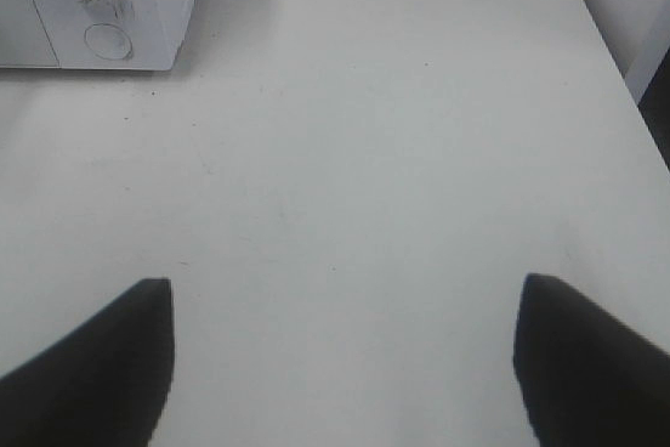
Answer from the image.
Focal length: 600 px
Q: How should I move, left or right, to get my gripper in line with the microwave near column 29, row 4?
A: I'm going with left.
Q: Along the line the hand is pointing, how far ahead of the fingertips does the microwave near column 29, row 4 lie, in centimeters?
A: Still 38.0 centimeters.
